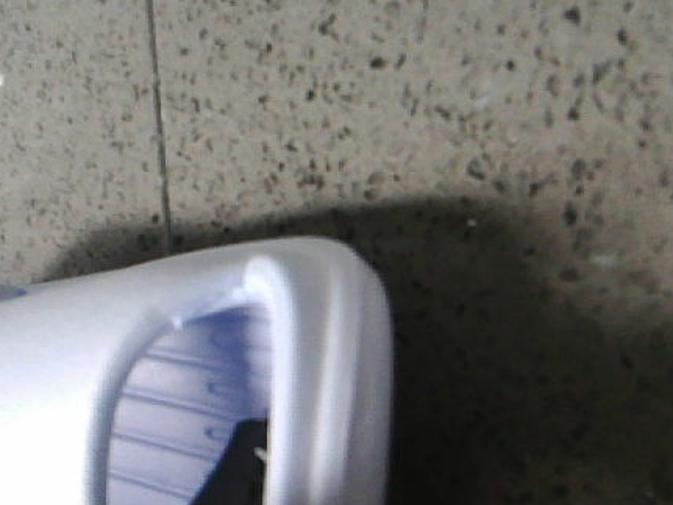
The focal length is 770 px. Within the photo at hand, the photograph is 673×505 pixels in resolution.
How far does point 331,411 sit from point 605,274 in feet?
0.16

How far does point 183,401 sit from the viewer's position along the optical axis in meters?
0.13

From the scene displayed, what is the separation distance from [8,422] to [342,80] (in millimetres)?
82

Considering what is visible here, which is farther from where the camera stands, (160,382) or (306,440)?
(160,382)

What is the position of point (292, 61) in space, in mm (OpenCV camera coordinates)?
(-8, -37, 148)

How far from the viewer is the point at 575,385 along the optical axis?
11.3 centimetres

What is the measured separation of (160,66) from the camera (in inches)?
6.83

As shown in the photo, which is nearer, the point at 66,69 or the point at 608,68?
the point at 608,68

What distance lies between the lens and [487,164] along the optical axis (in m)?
0.12

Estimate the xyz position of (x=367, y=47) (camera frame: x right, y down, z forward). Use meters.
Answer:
(0.005, -0.036, 0.137)

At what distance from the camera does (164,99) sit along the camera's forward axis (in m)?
0.17

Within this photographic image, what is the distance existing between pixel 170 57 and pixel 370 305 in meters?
0.10

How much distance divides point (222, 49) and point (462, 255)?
0.234ft

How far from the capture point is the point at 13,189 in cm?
21.4

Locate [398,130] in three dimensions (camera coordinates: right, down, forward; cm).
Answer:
(1.1, -2.1, 13.2)

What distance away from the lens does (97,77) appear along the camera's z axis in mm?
189

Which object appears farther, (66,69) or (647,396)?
(66,69)

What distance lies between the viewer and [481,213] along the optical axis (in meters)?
0.12

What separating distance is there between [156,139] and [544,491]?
0.363 feet

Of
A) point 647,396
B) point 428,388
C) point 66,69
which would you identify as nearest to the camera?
point 647,396

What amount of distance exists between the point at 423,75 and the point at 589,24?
2.7 cm

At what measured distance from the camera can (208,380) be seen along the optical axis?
0.12m

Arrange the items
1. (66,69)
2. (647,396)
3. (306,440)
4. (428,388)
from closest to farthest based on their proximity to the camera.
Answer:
(306,440)
(647,396)
(428,388)
(66,69)
